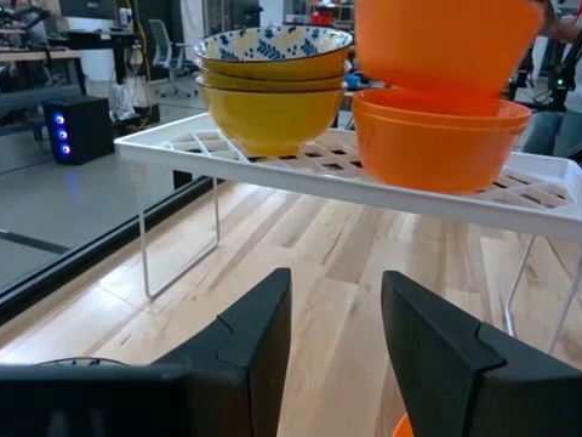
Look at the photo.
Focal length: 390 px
Teleop check — nudging the hand 11 cm forward, would it still be short of the plain orange bowl near <420, 157>? (Y/N) Answer: Y
How far does the arm still need to advance before the fingertips are even with the white rack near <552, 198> in centimeters? Answer: 16.2
What distance along the pointing axis separates the jaws from the patterned bowl near <272, 44> in centimeters? Answer: 24.3
Identify whether the white rack is left or right of the gripper in the image. Answer: right
How far is the plain orange bowl near <420, 157> laterally from where the fingertips are in centimeters? Answer: 5.8 to the right
